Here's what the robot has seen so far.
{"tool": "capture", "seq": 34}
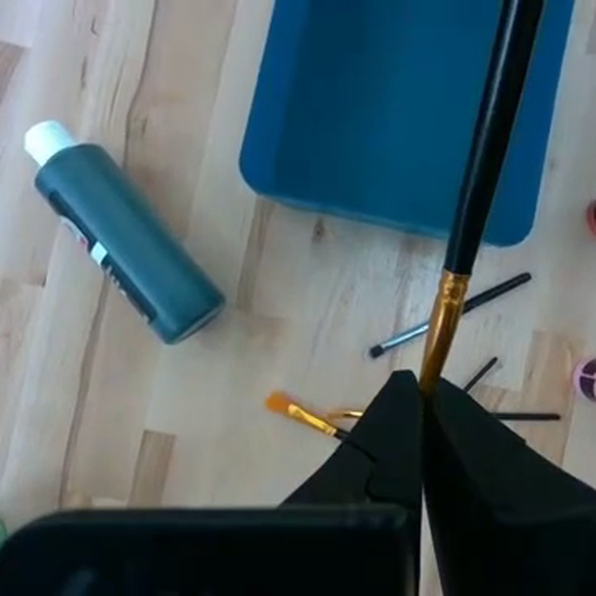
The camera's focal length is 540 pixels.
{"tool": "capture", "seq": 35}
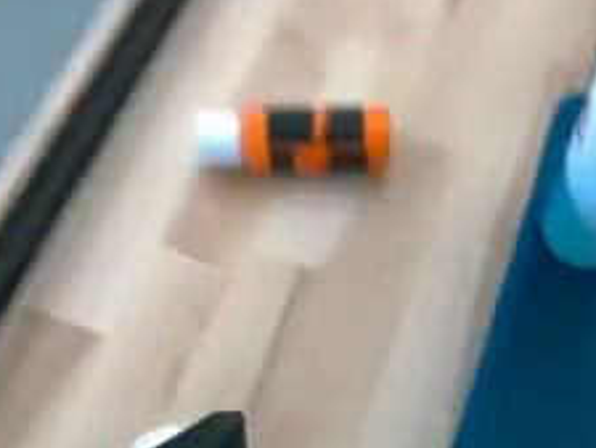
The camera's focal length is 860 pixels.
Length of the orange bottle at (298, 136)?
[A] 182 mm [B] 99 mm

B

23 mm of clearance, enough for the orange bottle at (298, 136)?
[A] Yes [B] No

B

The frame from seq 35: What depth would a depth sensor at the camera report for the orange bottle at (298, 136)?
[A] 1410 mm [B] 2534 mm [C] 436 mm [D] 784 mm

C

